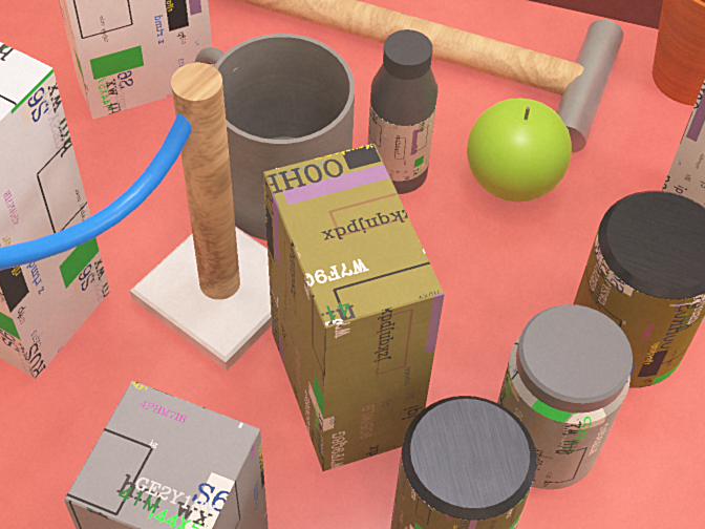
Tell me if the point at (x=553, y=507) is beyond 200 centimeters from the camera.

no

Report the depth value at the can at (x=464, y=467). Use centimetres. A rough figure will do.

59

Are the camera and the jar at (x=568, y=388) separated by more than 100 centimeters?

no

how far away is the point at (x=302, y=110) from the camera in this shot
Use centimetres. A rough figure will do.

83

